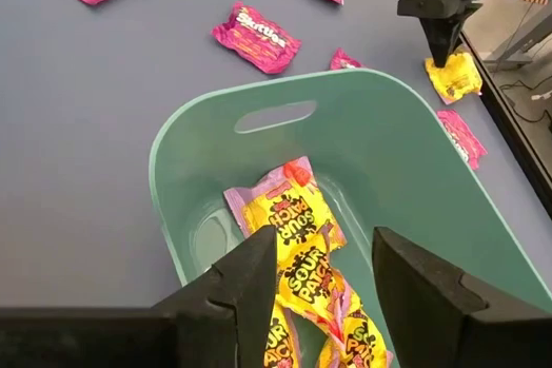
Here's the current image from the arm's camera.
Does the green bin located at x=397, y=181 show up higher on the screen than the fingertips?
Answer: yes
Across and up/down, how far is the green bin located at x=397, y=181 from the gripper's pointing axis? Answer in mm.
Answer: right by 69 mm, down by 41 mm
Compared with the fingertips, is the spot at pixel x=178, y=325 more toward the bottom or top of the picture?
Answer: bottom
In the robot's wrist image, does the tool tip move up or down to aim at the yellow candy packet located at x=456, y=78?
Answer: up
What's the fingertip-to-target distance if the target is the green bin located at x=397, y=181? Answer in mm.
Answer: 175 mm
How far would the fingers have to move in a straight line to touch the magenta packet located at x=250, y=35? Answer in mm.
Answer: 307 mm
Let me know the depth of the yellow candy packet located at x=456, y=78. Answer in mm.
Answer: 442 mm
